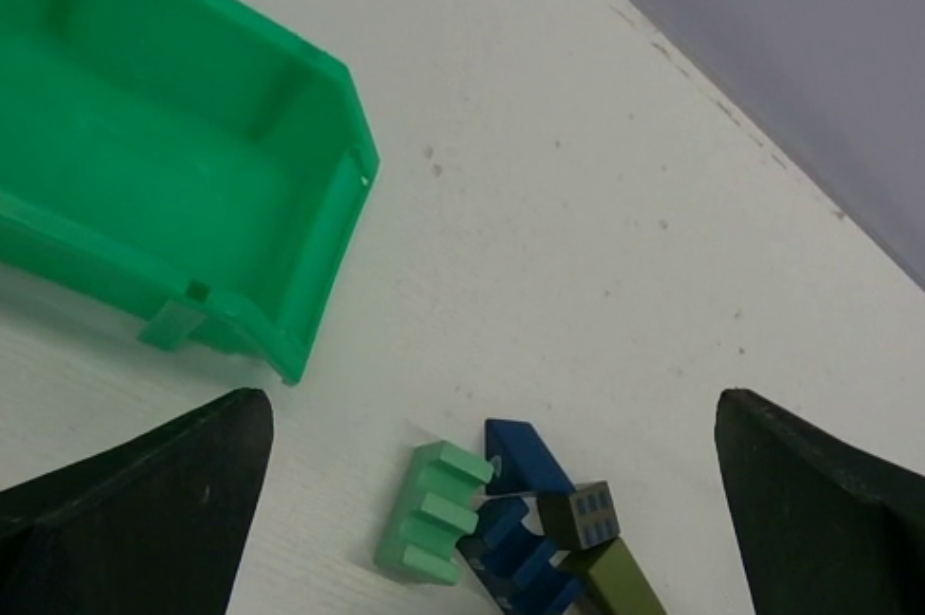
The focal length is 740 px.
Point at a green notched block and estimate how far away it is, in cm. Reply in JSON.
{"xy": [432, 517], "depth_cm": 33.6}
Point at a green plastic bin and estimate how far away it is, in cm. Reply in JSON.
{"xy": [124, 137], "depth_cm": 32.5}
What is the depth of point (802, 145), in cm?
65.2
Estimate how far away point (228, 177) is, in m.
0.349
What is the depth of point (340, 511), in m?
0.340
